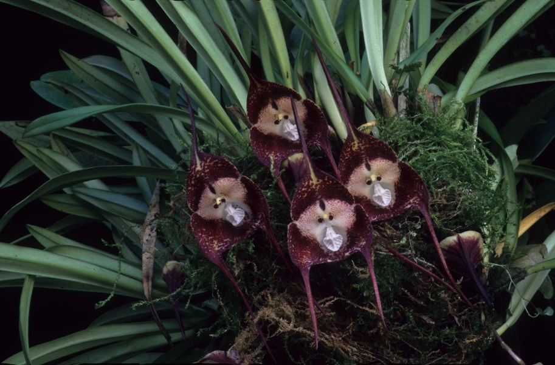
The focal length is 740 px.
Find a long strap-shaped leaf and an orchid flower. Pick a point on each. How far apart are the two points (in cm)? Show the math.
Long strap-shaped leaf: pixel (95, 110), depth: about 41.9 cm
Orchid flower: pixel (382, 177), depth: about 37.2 cm
Gap in the image plane: about 16.0 cm
Depth gap = 41.9 - 37.2 = 4.7 cm
Distance = sqrt(gap in the image plane^2 + depth gap^2) = sqrt(16.0^2 + 4.7^2) = 16.7 cm
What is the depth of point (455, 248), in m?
0.385
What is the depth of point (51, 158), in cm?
52.2
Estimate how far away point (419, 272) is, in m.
0.392
